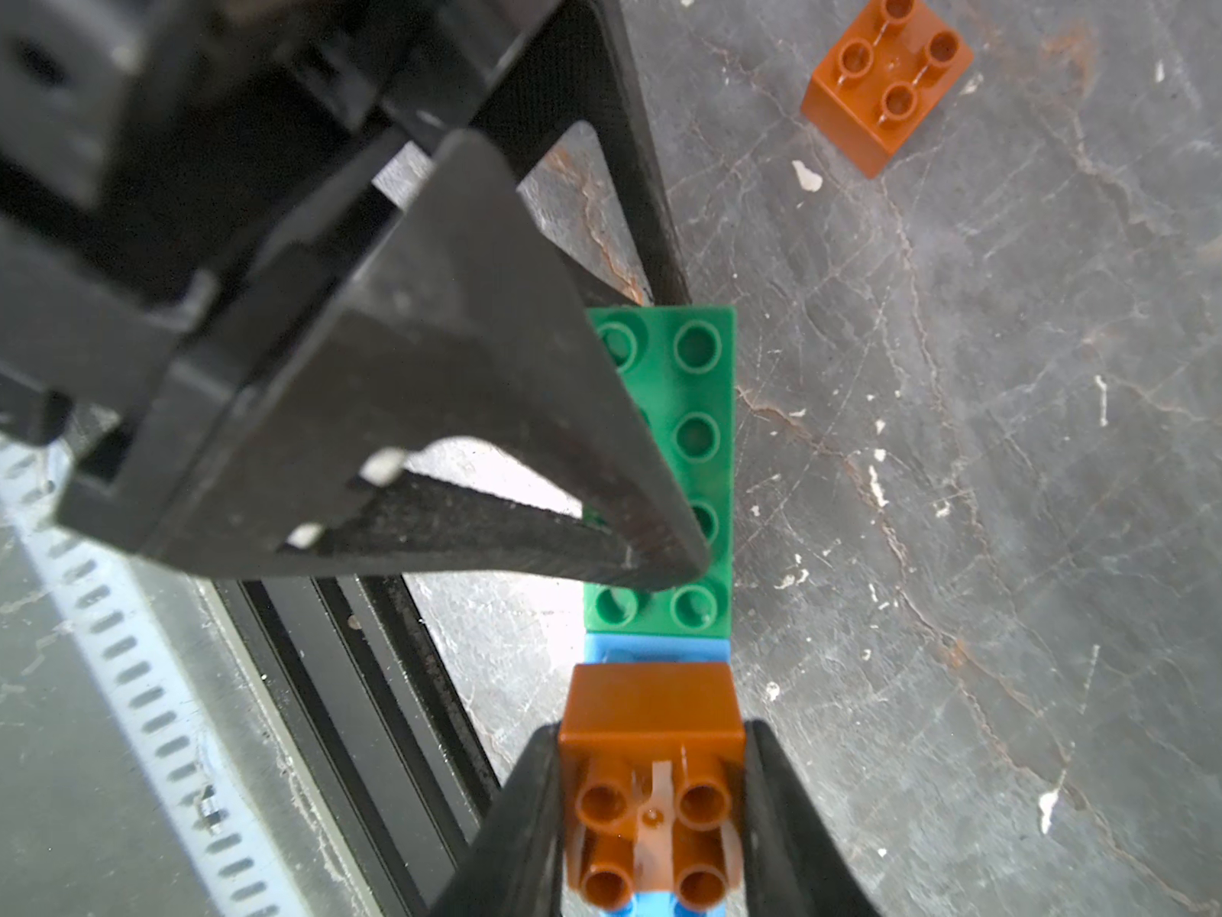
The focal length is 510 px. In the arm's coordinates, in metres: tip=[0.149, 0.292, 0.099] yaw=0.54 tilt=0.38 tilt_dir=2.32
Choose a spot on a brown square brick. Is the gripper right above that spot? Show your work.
Brown square brick: at (654, 795)
Where the gripper would land: (652, 750)
Error right in the picture ≈ 0.001 m
Error up in the picture ≈ -0.003 m
Picture right, in the arm's axes = (cos(yaw), sin(yaw)) = (cos(0.54), sin(0.54)) = (0.858, 0.514)
Picture up, in the arm's axes = (-sin(yaw), cos(yaw)) = (-0.514, 0.858)
Move = error right × picture right + error up × picture up = 0.001 × (0.858, 0.514) + (-0.003) × (-0.514, 0.858) = (0.002, -0.002) m
Target = tip + move = (0.149, 0.292) + (0.002, -0.002) = (0.151, 0.290) m
Distance to move = √(0.002² + (-0.002)²) = 0.003 m
Lined up (within 0.02 m)? 0.003 < 0.02, so yes
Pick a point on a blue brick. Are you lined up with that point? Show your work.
Blue brick: at (657, 652)
Where the gripper would land: (652, 750)
Error right in the picture ≈ -0.001 m
Error up in the picture ≈ 0.011 m
Picture right, in the arm's axes = (cos(yaw), sin(yaw)) = (cos(0.54), sin(0.54)) = (0.858, 0.514)
Picture up, in the arm's axes = (-sin(yaw), cos(yaw)) = (-0.514, 0.858)
Move = error right × picture right + error up × picture up = -0.001 × (0.858, 0.514) + 0.011 × (-0.514, 0.858) = (-0.007, 0.009) m
Target = tip + move = (0.149, 0.292) + (-0.007, 0.009) = (0.142, 0.301) m
Distance to move = √((-0.007)² + 0.009²) = 0.011 m
Lined up (within 0.02 m)? 0.011 < 0.02, so yes
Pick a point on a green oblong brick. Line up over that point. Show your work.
Green oblong brick: at (693, 446)
Where the gripper would land: (652, 750)
Error right in the picture ≈ 0.007 m
Error up in the picture ≈ 0.052 m
Picture right, in the arm's axes = (cos(yaw), sin(yaw)) = (cos(0.54), sin(0.54)) = (0.858, 0.514)
Picture up, in the arm's axes = (-sin(yaw), cos(yaw)) = (-0.514, 0.858)
Move = error right × picture right + error up × picture up = 0.007 × (0.858, 0.514) + 0.052 × (-0.514, 0.858) = (-0.021, 0.048) m
Target = tip + move = (0.149, 0.292) + (-0.021, 0.048) = (0.128, 0.340) m
Distance to move = √((-0.021)² + 0.048²) = 0.052 m
Lined up before the move (within 0.02 m)? 0.052 ≥ 0.02, so no
